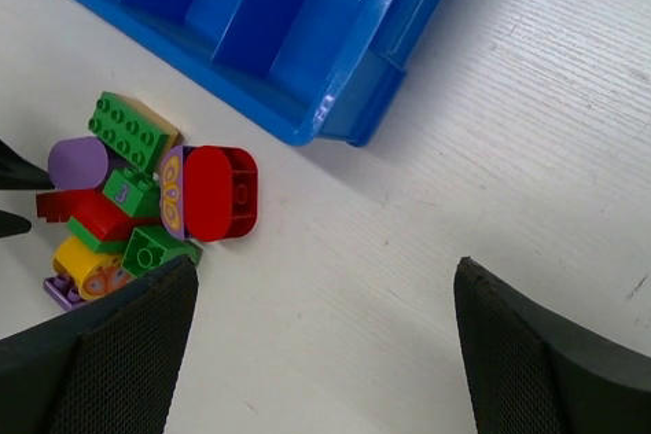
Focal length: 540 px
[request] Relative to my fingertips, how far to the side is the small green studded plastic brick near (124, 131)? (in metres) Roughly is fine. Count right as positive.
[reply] -0.15
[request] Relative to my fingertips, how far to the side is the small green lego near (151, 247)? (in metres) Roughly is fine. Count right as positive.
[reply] -0.13
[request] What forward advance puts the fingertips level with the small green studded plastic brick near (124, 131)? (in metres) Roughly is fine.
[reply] 0.20
